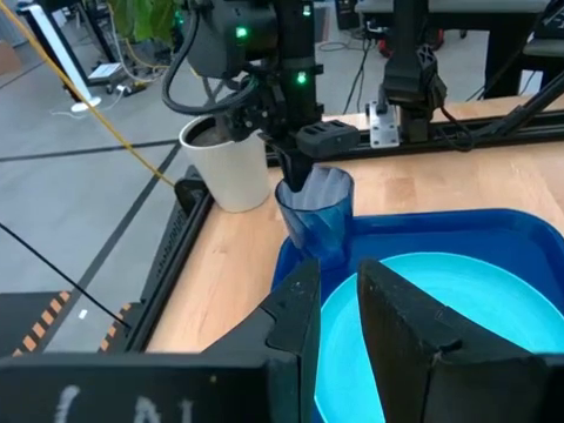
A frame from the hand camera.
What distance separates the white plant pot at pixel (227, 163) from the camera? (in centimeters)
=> 57.0 cm
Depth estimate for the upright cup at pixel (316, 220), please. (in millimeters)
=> 435 mm
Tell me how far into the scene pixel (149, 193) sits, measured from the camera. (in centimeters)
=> 233.6 cm
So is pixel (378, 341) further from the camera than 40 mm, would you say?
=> yes
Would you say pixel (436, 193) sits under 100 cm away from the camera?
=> yes
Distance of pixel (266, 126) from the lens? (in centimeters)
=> 38.6 cm
